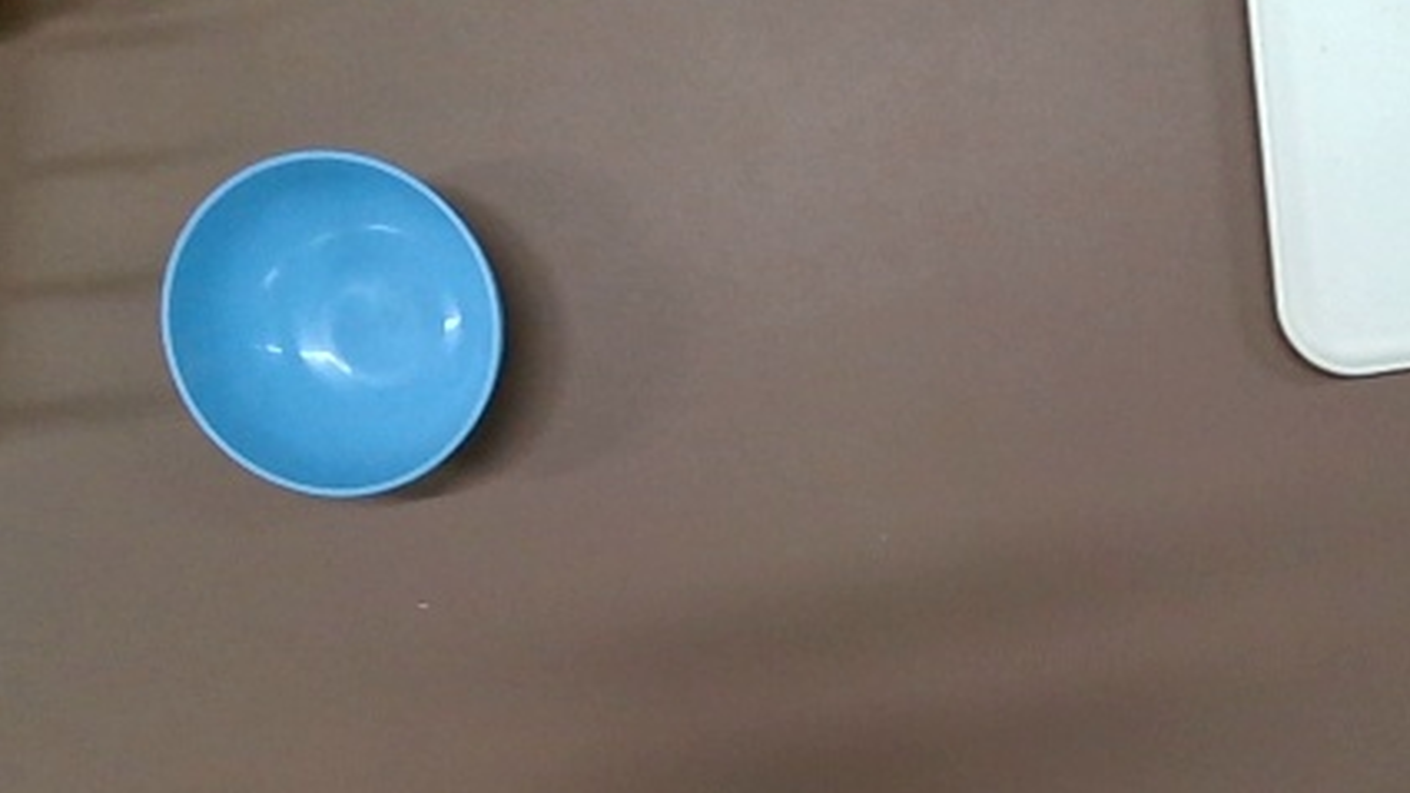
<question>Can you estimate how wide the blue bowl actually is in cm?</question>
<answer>13.7</answer>
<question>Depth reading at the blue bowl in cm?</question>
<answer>54.8</answer>
